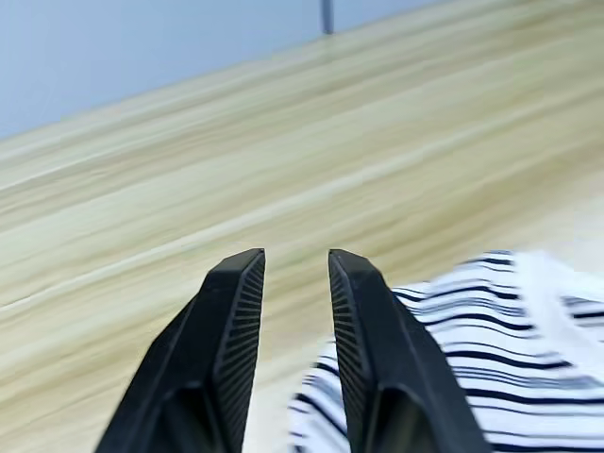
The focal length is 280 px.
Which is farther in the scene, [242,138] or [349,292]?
[242,138]

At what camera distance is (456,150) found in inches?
11.02

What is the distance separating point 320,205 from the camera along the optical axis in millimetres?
264

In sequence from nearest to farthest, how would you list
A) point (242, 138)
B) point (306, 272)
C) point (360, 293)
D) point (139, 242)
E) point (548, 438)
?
point (360, 293) → point (548, 438) → point (306, 272) → point (139, 242) → point (242, 138)

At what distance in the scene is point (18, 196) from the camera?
40.2 cm

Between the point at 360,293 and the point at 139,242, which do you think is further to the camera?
the point at 139,242

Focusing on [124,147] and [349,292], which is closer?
[349,292]

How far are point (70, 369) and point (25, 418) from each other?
0.035 metres

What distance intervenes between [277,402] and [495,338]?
0.404ft

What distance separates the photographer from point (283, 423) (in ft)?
0.482

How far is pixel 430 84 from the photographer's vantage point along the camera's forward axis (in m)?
0.400

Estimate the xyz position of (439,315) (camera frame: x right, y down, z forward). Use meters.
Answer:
(0.081, 0.044, 0.169)

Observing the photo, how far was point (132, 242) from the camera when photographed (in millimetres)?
282

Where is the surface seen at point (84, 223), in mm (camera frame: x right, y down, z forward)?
(-247, -21, 324)

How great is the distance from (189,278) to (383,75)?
16.85 inches

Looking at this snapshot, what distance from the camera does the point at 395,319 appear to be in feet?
0.202

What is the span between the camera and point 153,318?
21.2 centimetres

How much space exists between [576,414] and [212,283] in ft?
0.562

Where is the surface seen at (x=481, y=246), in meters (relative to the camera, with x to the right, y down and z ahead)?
(0.123, 0.004, 0.197)

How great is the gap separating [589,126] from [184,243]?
39.5cm

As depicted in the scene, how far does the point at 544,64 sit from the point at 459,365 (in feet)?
1.463

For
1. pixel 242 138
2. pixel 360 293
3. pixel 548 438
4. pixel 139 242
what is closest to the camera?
pixel 360 293

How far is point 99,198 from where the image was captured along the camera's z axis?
35.7 centimetres
